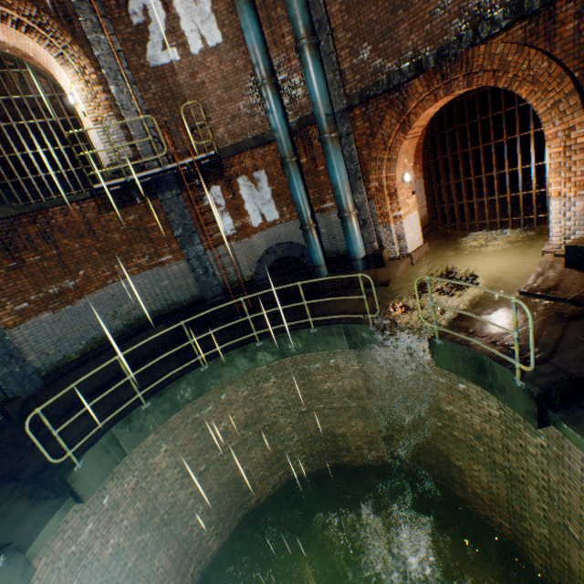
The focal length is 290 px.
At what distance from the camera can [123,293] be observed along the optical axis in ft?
29.5

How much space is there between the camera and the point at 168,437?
6953 millimetres

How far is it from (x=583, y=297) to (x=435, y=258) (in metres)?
4.26

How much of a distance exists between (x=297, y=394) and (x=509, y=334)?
5384 mm

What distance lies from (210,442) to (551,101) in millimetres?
10329

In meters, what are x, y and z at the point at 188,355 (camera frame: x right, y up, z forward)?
(-2.78, -1.70, 7.83)

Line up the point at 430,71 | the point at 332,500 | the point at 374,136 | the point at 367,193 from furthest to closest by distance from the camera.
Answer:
the point at 332,500, the point at 367,193, the point at 374,136, the point at 430,71

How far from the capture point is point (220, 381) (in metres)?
7.34

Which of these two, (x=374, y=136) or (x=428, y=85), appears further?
(x=374, y=136)

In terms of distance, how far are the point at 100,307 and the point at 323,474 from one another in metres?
8.59

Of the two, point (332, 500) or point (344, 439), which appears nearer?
point (344, 439)

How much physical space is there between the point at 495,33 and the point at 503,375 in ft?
20.3

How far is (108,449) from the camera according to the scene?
5652mm

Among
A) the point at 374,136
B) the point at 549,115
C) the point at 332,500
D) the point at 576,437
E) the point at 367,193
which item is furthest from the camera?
the point at 332,500

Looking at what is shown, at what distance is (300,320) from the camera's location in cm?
707

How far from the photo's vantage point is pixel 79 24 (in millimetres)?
7602

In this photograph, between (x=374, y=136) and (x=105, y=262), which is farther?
(x=105, y=262)

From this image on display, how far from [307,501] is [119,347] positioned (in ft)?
25.6

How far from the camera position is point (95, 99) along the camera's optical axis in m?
7.93

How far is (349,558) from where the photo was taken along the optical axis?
35.1 ft

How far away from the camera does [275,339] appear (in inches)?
290

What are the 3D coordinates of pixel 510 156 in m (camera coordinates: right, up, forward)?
(11.41, 7.07, 15.24)

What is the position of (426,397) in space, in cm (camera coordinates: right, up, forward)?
(309, -242, 670)
